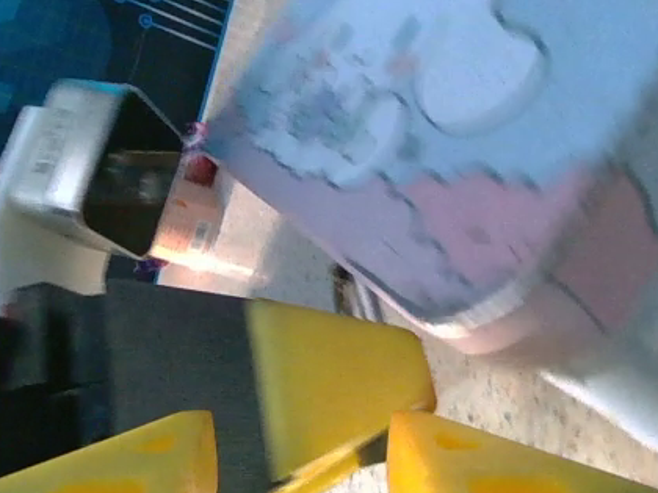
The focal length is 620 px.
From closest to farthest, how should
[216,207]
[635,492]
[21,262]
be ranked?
[635,492], [21,262], [216,207]

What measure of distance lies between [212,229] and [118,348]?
404 millimetres

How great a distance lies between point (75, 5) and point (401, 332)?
2.414 ft

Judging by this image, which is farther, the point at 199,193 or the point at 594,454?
the point at 199,193

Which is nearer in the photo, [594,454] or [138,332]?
[138,332]

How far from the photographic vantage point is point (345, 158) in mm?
128

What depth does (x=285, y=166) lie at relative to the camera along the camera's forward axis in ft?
0.470

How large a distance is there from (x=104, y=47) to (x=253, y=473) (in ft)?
2.397

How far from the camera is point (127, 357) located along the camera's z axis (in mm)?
124

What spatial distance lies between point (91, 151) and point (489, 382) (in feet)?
0.473

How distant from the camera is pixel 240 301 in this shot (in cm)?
12.3

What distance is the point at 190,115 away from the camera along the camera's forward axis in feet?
2.565

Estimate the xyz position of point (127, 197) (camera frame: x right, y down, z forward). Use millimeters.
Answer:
(-58, -14, 173)

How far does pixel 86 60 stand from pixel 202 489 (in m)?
0.740

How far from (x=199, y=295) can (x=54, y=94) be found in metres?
0.082

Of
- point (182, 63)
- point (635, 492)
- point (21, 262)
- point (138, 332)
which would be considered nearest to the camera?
point (635, 492)

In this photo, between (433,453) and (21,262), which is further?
(21,262)

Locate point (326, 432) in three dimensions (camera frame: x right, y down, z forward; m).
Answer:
(-0.001, 0.035, 0.118)

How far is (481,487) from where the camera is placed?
7.2 cm

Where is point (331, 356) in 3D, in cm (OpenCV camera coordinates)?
(0.0, 2.2, 12.4)

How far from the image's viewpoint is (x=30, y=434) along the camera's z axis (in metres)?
0.125

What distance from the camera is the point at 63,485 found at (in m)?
0.071

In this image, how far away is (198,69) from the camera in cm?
78.7
